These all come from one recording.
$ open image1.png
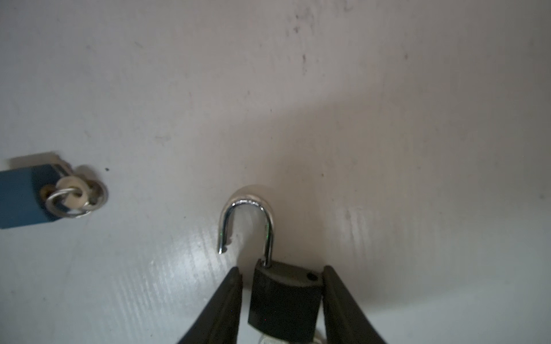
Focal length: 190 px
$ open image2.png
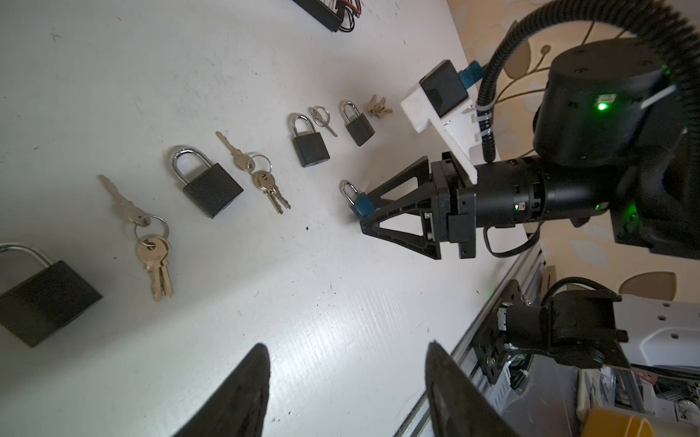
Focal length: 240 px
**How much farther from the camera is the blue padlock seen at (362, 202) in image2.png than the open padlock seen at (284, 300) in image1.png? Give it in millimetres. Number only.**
188

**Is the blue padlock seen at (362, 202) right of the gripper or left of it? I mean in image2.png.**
right

